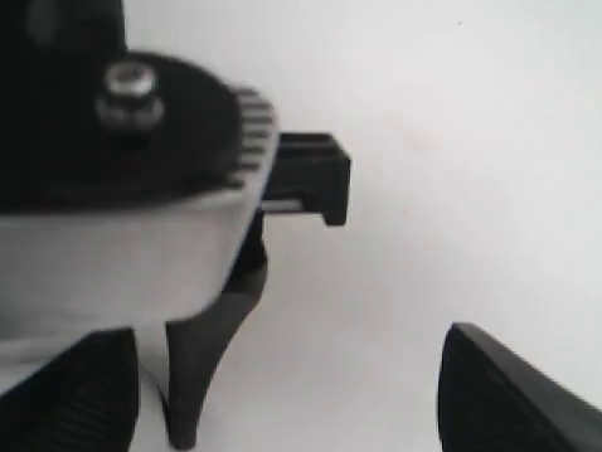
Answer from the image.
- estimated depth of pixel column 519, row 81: 29 centimetres
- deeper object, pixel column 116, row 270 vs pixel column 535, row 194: pixel column 535, row 194
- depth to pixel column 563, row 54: 30 centimetres
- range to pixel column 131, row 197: 6 centimetres
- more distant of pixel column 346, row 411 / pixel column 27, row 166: pixel column 346, row 411
